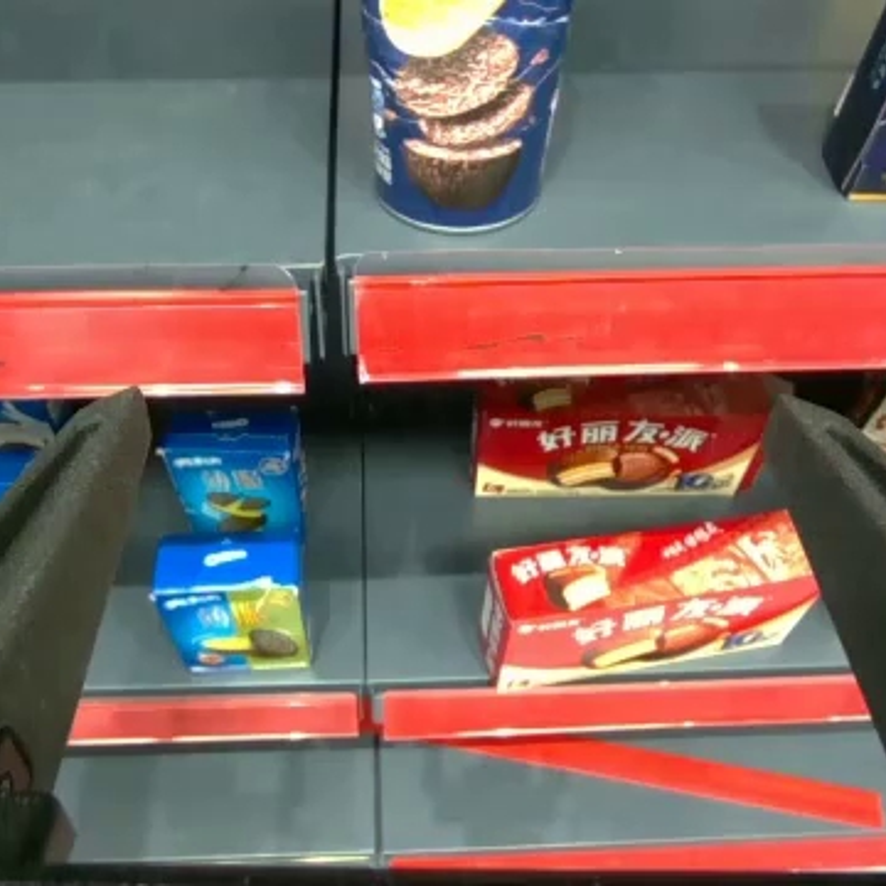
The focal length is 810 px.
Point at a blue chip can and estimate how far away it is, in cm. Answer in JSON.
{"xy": [466, 52], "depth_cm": 27.0}
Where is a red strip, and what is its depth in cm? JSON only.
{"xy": [793, 796], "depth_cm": 93.5}
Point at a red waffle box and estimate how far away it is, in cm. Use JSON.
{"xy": [631, 601], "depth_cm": 55.3}
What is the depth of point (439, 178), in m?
0.31
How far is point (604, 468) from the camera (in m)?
0.70
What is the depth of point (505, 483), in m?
0.72
